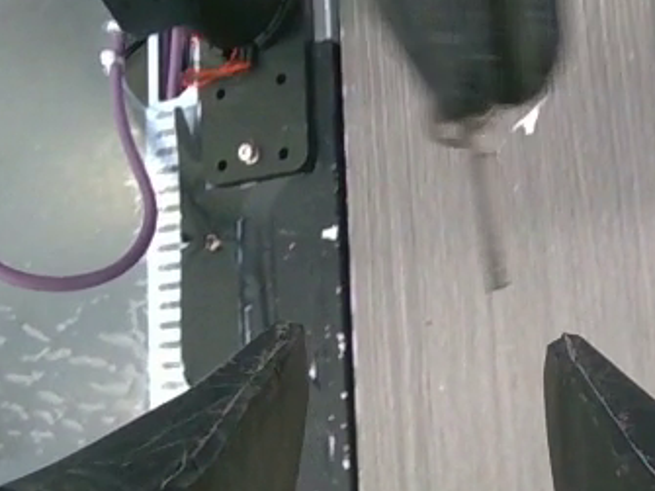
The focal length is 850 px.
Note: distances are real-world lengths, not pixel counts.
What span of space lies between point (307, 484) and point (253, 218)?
0.463 ft

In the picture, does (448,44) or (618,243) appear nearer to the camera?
(448,44)

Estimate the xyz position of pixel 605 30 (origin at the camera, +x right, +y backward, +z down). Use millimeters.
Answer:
(125, -365, -96)

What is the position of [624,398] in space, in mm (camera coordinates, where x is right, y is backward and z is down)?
(38, -103, 19)

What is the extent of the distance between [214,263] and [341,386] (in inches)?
4.04

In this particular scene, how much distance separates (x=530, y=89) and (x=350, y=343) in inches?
13.00

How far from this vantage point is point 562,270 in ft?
1.199

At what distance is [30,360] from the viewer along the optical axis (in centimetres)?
54.1

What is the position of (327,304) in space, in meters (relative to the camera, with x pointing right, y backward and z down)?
(0.002, -0.431, 0.030)

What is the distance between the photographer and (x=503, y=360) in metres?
0.376

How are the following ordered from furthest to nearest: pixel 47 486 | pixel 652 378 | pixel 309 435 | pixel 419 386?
pixel 309 435
pixel 419 386
pixel 652 378
pixel 47 486

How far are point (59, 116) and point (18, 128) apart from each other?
37mm

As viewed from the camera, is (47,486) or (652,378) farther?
(652,378)

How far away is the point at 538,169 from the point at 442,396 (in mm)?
114

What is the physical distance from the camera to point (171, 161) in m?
0.496

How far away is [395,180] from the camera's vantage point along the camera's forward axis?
1.370ft

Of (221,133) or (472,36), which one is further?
(221,133)

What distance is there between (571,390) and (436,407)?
0.928 feet

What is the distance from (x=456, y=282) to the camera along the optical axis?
1.291 ft

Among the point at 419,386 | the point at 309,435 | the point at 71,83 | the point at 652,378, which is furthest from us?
the point at 71,83

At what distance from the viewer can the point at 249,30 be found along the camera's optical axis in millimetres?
444

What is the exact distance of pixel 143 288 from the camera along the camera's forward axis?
1.630 ft

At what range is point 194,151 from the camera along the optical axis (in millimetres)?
486
